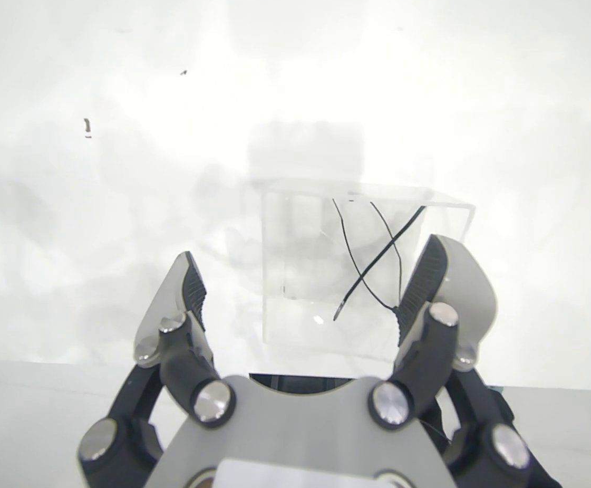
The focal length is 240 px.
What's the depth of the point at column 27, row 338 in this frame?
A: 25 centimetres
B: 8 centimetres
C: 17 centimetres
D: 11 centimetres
A: 25 centimetres
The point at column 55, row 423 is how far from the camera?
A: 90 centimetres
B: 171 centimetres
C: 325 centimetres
B: 171 centimetres
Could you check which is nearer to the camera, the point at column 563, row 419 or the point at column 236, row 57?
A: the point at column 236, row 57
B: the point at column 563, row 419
A: the point at column 236, row 57
